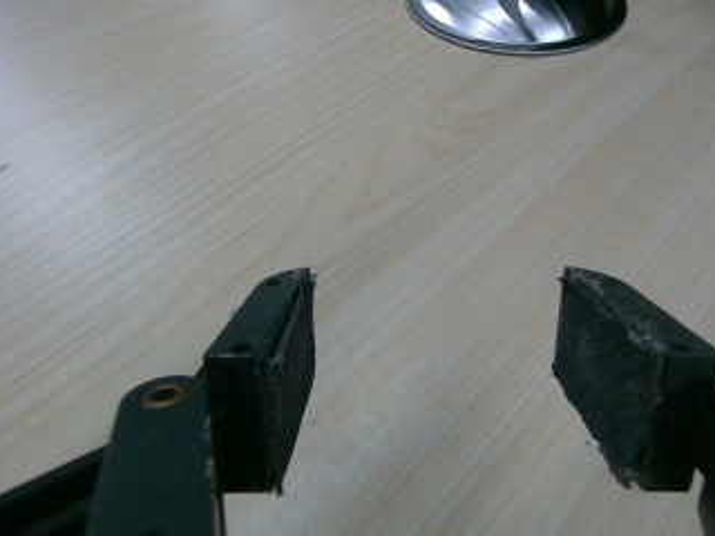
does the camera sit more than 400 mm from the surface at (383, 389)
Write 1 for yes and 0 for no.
0
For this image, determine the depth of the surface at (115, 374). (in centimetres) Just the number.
17.7
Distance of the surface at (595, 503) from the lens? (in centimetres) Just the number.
13.8
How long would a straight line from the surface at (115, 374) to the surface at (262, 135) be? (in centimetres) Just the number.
13.5
